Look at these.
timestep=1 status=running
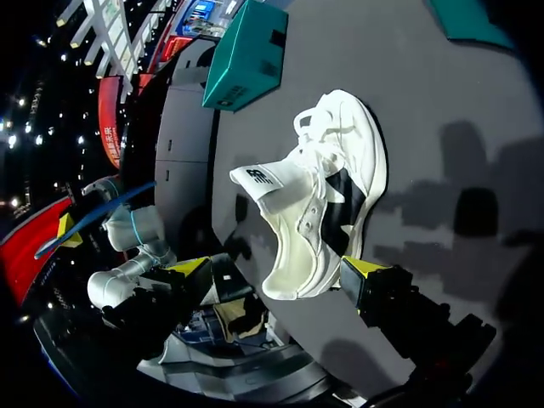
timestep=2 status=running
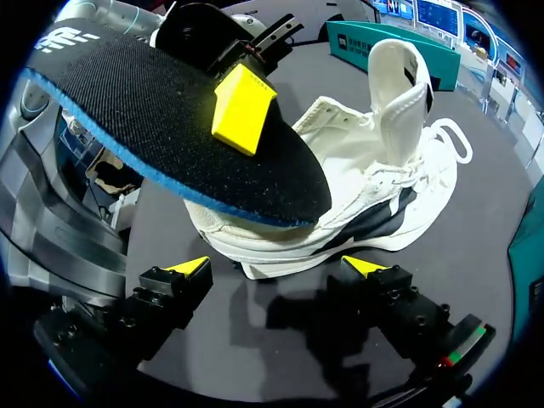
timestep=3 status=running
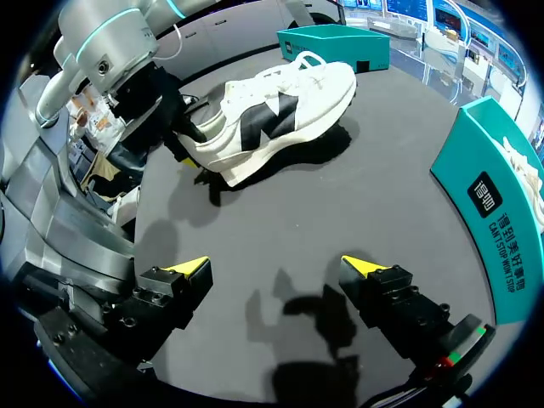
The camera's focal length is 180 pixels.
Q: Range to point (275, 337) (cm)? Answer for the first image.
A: The distance between the lens and point (275, 337) is 84.9 cm.
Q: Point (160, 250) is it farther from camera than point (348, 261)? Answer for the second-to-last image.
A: yes
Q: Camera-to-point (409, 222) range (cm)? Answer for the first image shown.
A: Point (409, 222) appears at a camera distance of 16.8 cm.
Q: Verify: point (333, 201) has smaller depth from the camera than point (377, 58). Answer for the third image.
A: yes
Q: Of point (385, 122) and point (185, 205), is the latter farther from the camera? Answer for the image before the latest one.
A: yes
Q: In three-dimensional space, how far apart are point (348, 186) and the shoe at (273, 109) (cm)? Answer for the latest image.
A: The vector from point (348, 186) to the shoe at (273, 109) has a length of 15.8 cm.
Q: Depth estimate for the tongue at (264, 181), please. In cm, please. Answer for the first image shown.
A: The tongue at (264, 181) appears at a camera distance of 15.4 cm.
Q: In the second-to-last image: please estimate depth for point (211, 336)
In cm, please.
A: The camera sees point (211, 336) at a depth of 14.8 cm.
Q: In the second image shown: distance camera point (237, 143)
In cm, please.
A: Looking through the camera, point (237, 143) is about 6.6 cm away.
